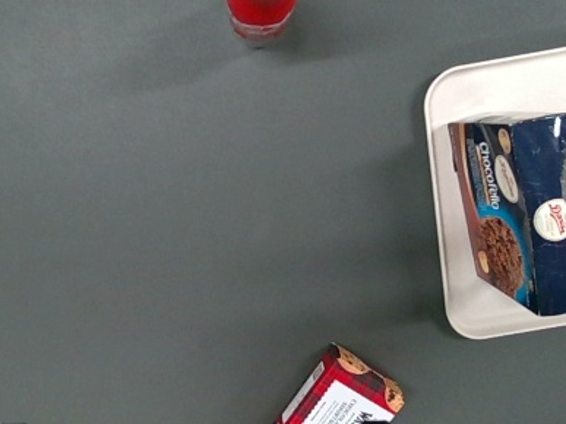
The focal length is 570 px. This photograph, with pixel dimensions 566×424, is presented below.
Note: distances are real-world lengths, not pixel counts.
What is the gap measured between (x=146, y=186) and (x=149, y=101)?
0.08m

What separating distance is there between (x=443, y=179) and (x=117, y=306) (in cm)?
33.6

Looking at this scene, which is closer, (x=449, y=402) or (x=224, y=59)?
(x=224, y=59)

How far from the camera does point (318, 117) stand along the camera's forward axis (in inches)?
20.98

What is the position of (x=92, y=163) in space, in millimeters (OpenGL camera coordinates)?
(-179, 46, -522)

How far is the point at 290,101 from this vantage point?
20.82 inches

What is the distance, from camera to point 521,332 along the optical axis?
58.1 cm

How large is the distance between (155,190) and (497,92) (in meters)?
0.33

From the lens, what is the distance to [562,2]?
534mm

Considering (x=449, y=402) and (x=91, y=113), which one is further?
(x=449, y=402)

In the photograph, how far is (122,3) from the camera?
0.50m

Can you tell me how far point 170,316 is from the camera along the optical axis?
550mm

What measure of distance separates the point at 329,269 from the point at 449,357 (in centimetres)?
15.4

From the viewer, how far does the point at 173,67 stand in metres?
0.52

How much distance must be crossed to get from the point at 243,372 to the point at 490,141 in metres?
0.31

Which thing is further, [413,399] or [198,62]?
[413,399]

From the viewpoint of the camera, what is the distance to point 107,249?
21.07 inches

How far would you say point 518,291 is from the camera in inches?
18.69

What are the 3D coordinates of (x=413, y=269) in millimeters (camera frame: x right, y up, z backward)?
(125, -57, -562)

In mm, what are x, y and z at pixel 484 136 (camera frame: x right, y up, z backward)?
(160, 59, -472)

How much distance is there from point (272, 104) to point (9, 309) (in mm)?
326
